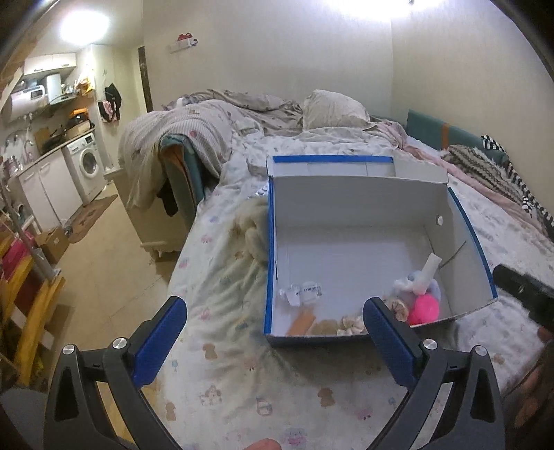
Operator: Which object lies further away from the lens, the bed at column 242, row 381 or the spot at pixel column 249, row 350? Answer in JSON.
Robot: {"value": "spot at pixel column 249, row 350"}
